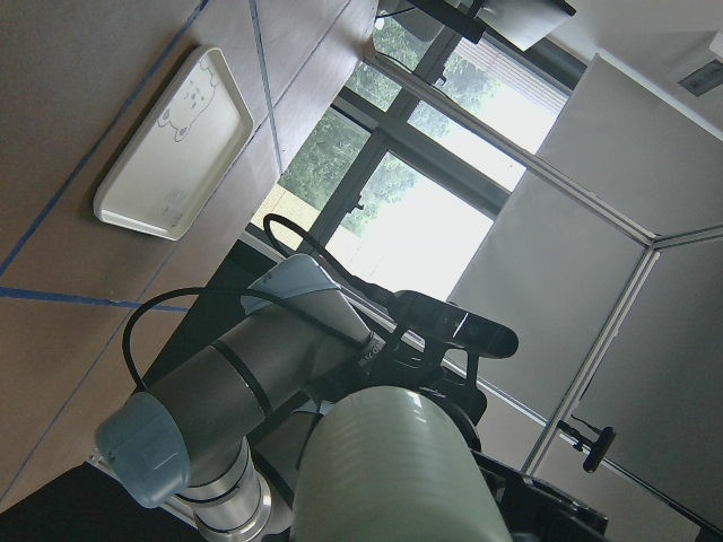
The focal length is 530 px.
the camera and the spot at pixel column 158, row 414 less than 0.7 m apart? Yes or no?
Yes.

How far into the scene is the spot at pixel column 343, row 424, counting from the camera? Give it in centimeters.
16.4 cm.

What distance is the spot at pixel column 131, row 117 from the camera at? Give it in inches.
20.1 in.

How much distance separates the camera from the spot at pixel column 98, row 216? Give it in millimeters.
540 mm.

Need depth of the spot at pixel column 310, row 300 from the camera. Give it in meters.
0.456 m.

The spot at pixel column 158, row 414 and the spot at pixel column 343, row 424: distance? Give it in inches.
10.4 in.

